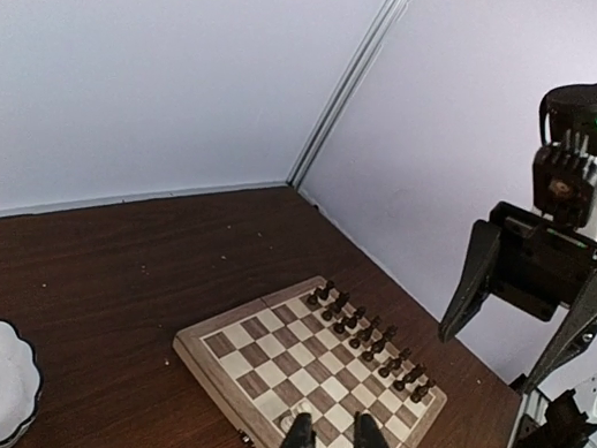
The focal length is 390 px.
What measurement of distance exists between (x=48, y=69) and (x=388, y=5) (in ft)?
2.279

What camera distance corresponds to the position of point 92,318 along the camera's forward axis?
40.4cm

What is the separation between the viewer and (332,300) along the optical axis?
0.594m

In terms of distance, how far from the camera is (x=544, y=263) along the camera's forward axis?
8.13 inches

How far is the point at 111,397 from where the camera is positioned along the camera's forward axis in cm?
33.9

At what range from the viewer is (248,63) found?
2.101 ft

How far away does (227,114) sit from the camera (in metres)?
0.687

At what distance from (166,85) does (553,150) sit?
0.545m

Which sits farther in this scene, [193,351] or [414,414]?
[414,414]

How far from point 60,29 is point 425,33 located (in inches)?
27.19

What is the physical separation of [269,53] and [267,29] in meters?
0.049

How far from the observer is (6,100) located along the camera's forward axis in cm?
38.1

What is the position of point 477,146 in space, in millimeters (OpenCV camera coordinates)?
(352, -154, 700)

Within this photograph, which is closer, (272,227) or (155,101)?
(155,101)

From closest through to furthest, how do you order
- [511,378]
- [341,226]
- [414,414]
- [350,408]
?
1. [350,408]
2. [414,414]
3. [511,378]
4. [341,226]

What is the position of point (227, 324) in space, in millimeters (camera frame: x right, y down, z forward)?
(-89, 123, 466)

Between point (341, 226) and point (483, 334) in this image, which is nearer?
point (483, 334)

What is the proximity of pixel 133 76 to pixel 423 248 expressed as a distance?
64.4 centimetres

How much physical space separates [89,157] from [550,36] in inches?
32.95

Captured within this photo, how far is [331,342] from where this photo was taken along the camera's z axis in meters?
0.517

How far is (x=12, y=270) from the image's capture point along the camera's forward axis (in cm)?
38.9

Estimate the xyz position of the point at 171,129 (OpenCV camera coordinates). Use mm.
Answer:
(-215, -158, 618)

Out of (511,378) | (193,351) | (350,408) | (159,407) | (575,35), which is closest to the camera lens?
(159,407)
